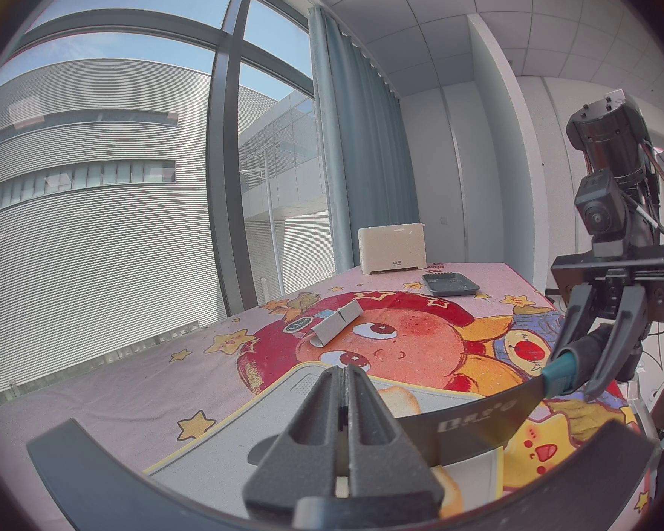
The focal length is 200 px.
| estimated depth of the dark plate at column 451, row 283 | 0.43 meters |
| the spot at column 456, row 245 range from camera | 2.69 meters |
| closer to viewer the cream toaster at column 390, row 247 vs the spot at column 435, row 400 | the spot at column 435, row 400 |
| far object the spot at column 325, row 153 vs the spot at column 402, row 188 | the spot at column 402, row 188 |
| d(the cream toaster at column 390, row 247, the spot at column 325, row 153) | 0.73 meters |
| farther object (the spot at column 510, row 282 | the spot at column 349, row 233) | the spot at column 349, row 233 |
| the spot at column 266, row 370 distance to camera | 0.21 meters |
